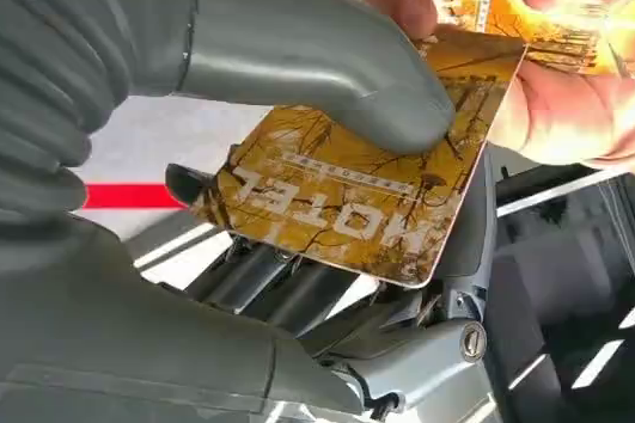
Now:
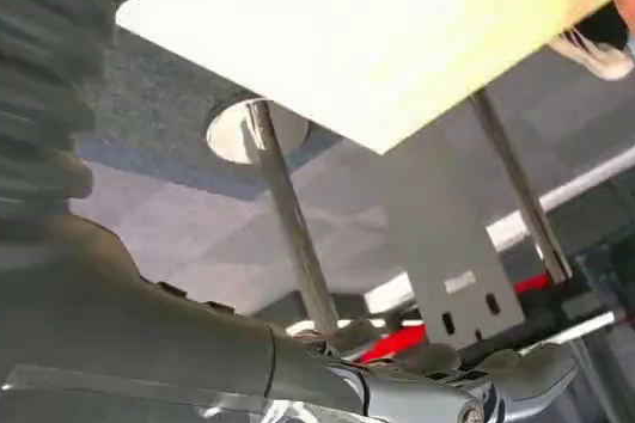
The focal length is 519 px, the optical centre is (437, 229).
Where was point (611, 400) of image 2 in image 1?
out of view
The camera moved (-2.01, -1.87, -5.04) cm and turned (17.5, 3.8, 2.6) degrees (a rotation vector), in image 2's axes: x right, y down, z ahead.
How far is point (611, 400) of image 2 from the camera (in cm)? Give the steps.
Same point in image 1: out of view, so can't triangulate
Estimated depth ≈ 331.1 cm
